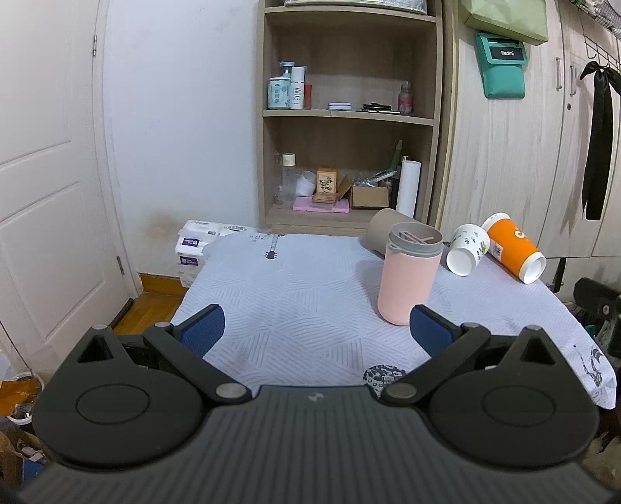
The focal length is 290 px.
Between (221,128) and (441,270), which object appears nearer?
(441,270)

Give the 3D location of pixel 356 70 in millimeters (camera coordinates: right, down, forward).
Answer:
(148, -584, 878)

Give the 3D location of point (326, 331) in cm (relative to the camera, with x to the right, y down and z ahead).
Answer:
(1.4, 10.7, 32.2)

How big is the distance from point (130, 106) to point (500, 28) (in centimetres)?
140.4

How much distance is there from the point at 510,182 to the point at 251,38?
1.032 m

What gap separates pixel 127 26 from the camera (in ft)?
2.757

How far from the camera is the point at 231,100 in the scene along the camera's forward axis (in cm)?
101.8

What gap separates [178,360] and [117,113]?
1.443m

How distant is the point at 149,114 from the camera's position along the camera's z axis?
104.1 centimetres

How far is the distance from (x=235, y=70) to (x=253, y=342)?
1.048m

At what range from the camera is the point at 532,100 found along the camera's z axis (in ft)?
1.822

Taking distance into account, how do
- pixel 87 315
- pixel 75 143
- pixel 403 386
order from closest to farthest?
pixel 403 386
pixel 75 143
pixel 87 315

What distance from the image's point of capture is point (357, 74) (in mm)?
885

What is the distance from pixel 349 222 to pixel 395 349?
56.7 cm

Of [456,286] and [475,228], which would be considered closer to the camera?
[456,286]

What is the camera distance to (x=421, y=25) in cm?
60.5

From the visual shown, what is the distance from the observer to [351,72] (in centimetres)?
88.3

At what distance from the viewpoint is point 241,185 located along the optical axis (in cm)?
116.5

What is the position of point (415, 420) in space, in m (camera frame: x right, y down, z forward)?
(0.020, 0.036, 0.047)

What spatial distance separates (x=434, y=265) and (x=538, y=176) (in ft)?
2.197

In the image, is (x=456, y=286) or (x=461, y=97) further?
(x=461, y=97)

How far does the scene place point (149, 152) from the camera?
3.666 ft

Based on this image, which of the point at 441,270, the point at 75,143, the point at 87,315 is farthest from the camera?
the point at 87,315
